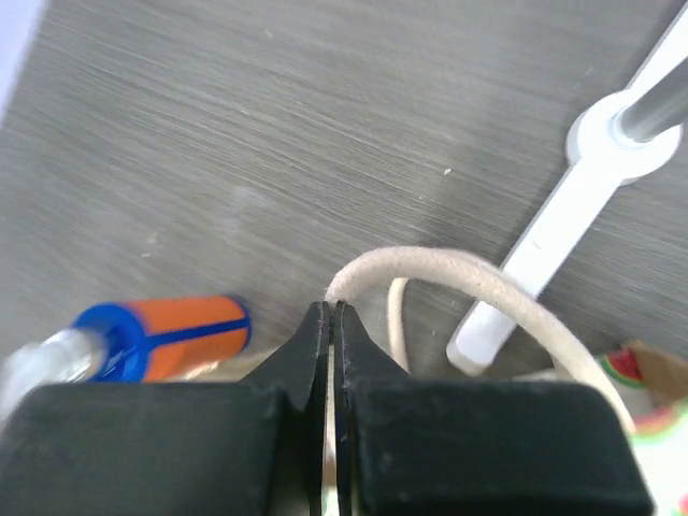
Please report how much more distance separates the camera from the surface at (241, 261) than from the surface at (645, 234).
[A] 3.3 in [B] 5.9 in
A
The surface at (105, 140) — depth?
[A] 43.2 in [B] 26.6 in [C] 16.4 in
C
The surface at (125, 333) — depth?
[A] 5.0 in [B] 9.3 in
B
